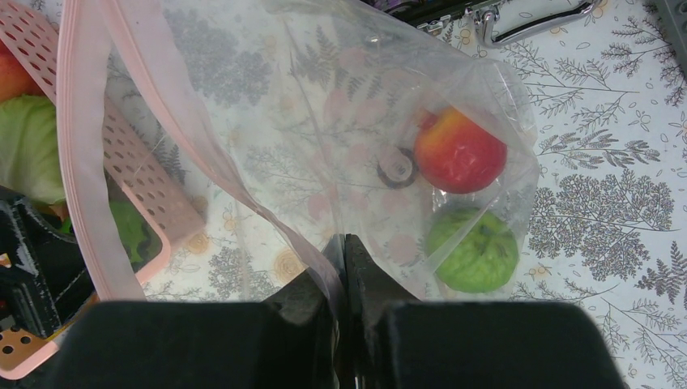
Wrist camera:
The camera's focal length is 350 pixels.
| the red apple at pixel [461, 154] est. width | 70 millimeters |
| the red apple at pixel [461, 154]/the bag closer to camera | The red apple |
| distance camera to the green fruit at pixel [475, 271] | 279 millimeters |
| the bag at pixel [354, 103] distance from the red apple at pixel [461, 154] | 118 millimeters |
